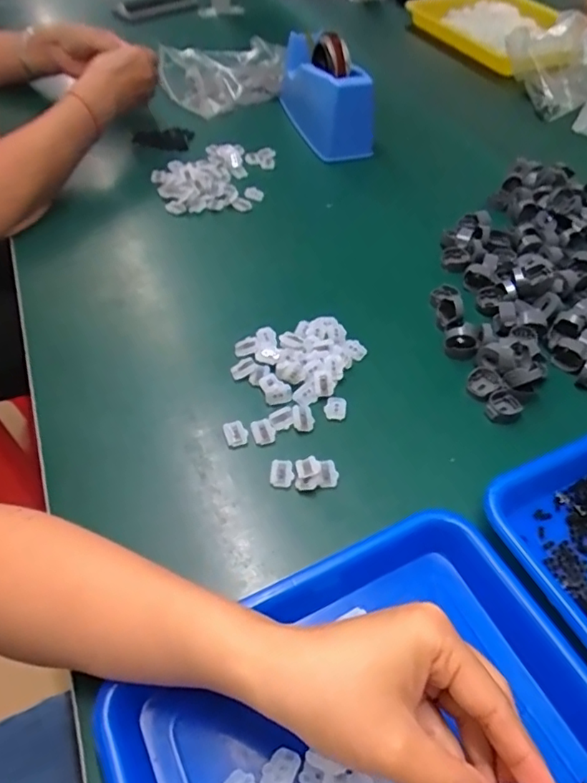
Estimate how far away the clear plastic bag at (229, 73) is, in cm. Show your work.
Opposite edges: (160, 83), (283, 72)
True span ≈ 18.6 cm
Span in pixels = sqrt((283 - 160)^2 + (83 - 72)^2) = 123 px
Focal length ≈ 550 px
Depth = focal length * true span / span in pixels = 550 * 18.6 / 123 = 83.2 cm
